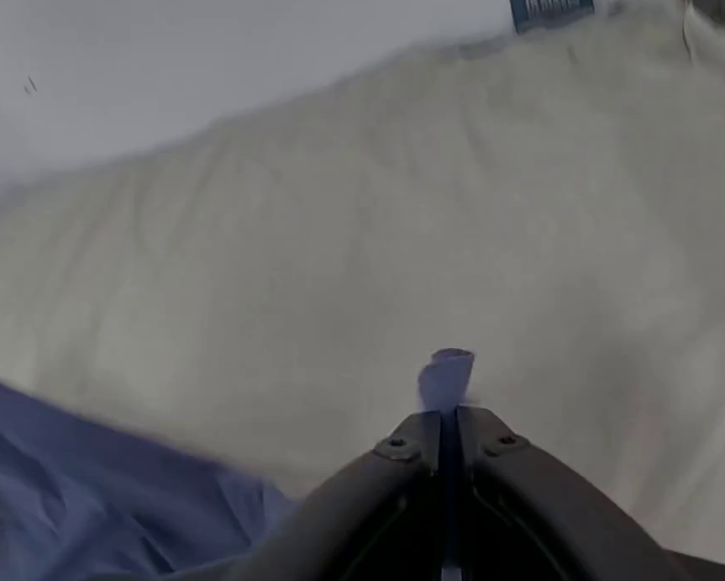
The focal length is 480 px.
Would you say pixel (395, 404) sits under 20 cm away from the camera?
No
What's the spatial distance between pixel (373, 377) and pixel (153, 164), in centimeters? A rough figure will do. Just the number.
77
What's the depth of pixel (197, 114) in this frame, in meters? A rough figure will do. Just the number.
1.04
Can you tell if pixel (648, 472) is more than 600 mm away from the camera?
No
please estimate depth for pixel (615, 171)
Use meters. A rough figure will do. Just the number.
0.41
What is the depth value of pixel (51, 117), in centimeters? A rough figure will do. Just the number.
107
